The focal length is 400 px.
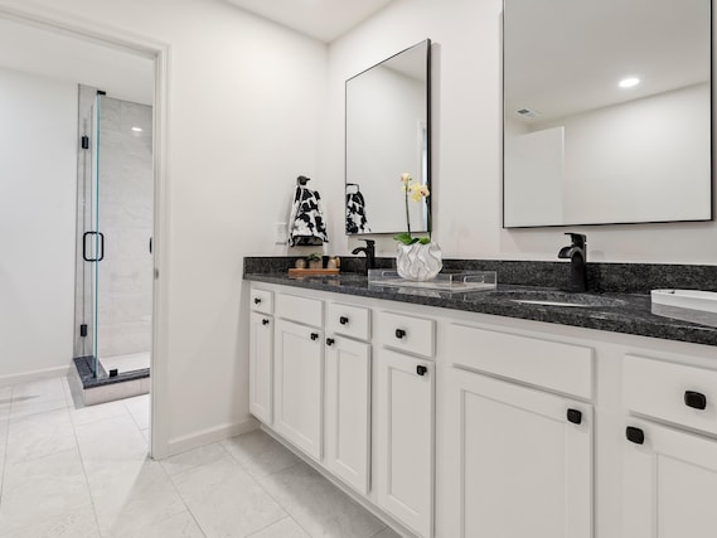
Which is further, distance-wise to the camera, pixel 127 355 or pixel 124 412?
pixel 127 355

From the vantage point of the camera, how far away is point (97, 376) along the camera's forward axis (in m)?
2.91

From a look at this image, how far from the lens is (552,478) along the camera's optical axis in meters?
0.96

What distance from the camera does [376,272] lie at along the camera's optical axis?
5.92 ft

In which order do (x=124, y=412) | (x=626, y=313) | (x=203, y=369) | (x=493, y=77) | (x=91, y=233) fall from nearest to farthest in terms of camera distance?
(x=626, y=313) → (x=493, y=77) → (x=203, y=369) → (x=124, y=412) → (x=91, y=233)

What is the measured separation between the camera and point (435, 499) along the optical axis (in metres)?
1.25

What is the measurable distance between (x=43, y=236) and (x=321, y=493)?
3.03m

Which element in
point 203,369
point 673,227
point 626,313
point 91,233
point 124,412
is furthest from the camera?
point 91,233

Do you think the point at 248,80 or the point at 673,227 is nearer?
the point at 673,227

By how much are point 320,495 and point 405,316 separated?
97 cm

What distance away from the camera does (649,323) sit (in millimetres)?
791

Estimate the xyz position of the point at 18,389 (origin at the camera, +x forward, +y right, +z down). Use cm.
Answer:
(301, -252, 90)

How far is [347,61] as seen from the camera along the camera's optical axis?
255 centimetres

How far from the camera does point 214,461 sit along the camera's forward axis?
2018 millimetres

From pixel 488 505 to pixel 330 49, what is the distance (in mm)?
2702

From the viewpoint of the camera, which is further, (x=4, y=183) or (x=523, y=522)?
(x=4, y=183)

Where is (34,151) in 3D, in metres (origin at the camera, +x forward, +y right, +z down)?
(3.18, -2.54, -0.92)

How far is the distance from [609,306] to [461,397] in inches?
18.5

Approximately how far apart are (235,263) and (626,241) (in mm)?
1884

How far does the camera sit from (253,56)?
2364 millimetres

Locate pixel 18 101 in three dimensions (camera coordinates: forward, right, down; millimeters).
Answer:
(3104, -2604, -1284)

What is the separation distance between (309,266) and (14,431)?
1.92 metres

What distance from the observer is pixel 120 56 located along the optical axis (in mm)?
2830
